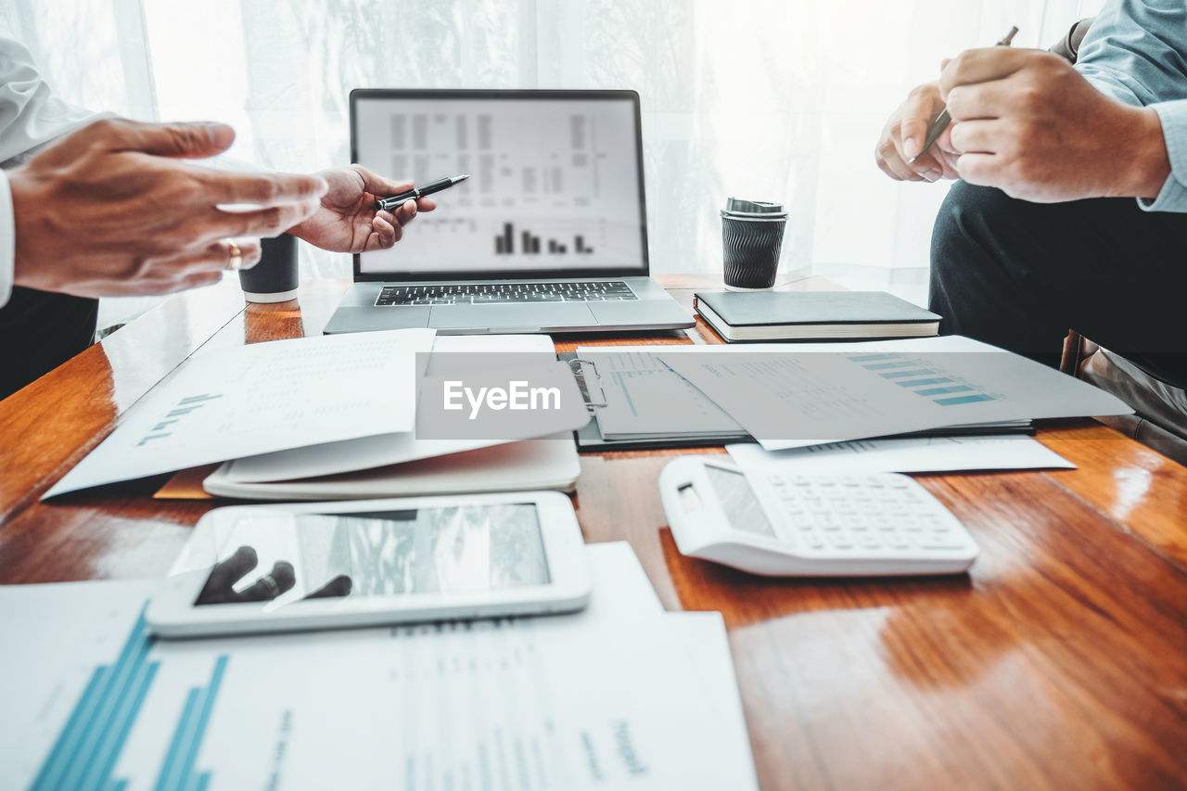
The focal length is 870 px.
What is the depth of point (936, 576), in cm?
41.1
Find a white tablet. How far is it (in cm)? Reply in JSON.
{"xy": [373, 563], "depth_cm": 38.9}
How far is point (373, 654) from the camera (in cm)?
34.6
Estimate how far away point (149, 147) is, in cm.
50.6
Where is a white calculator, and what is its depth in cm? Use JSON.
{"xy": [810, 523], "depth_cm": 41.2}
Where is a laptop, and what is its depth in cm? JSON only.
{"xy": [511, 214], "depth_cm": 92.2}
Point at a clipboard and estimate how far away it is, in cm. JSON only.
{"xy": [600, 398], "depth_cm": 58.6}
